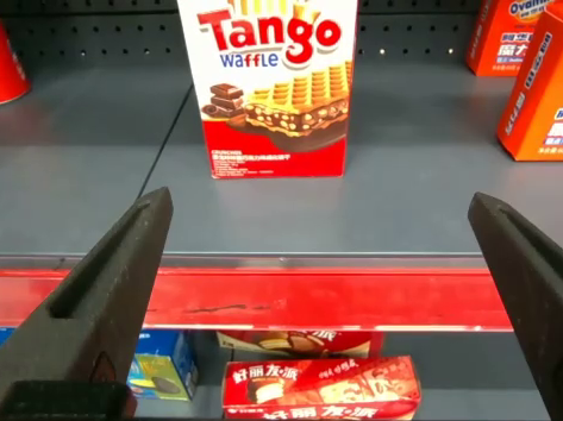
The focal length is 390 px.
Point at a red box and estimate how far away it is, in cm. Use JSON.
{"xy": [321, 387], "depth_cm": 49.7}
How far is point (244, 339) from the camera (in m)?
0.566
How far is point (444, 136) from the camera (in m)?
0.333
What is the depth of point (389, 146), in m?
0.322
